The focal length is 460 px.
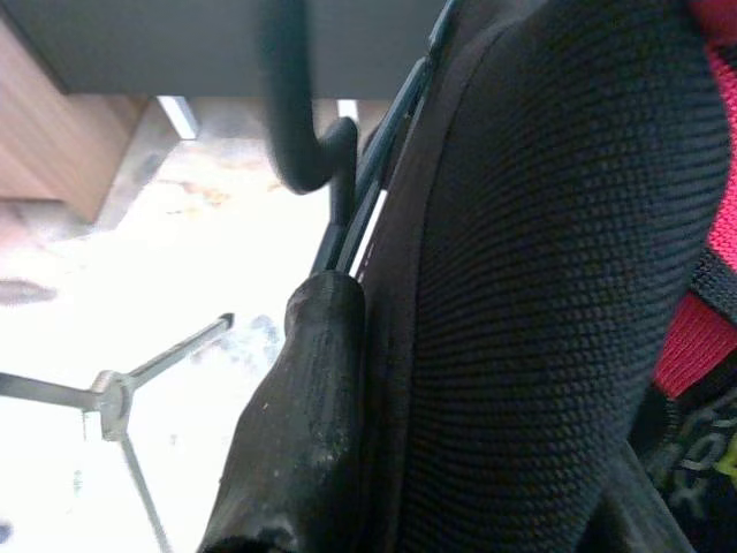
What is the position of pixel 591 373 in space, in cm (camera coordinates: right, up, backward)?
(2.6, -1.1, -5.6)

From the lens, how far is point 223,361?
82.9 centimetres

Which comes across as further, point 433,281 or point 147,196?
point 147,196

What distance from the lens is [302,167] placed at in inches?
2.64

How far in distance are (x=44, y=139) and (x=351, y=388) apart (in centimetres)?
100.7

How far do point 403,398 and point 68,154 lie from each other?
3.413 ft

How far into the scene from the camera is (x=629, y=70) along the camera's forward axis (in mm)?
58

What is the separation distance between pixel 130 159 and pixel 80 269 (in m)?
0.277

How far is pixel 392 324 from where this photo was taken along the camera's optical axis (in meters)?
0.072

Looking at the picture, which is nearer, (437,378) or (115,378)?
(437,378)

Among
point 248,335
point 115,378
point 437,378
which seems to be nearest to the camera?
point 437,378

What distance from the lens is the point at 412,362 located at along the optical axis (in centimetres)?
6.4

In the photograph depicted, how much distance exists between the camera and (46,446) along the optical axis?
77.5 centimetres

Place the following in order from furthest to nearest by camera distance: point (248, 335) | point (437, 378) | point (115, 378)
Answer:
point (248, 335) → point (115, 378) → point (437, 378)

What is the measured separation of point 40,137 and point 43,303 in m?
0.311

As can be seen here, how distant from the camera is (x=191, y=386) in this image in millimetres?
810

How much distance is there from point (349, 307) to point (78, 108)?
1.050 metres

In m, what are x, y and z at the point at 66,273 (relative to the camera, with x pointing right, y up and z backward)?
(-0.606, 0.009, -0.921)

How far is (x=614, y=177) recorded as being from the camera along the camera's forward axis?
5.7 centimetres

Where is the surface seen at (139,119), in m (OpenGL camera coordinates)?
(-0.527, 0.364, -1.057)

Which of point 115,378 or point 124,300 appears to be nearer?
point 115,378

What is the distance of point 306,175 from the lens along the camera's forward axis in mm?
68
